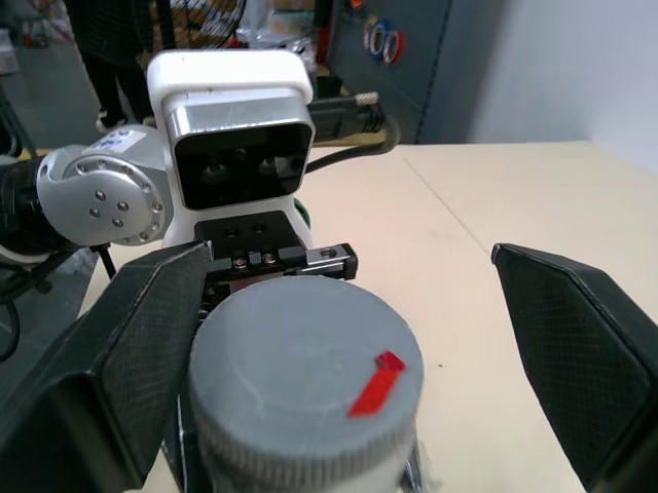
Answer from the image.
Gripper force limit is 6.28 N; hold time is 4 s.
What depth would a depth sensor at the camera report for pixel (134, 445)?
6.2 cm
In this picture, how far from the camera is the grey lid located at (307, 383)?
7.1 cm
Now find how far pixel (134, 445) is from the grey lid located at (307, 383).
2.9 cm
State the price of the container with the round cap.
I can't tell its price from the photo.
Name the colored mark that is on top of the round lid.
A red strip
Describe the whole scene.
A container with a round grey cap sits between two dark gripper fingers, close to the camera. Behind it, a white and silver robotic device with a glossy black panel stands by a pale tabletop. In the background, a person in dark clothes stands near some clutter, and rolls of colored tape hang on a dark grey surface.
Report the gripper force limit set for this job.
6.28 N
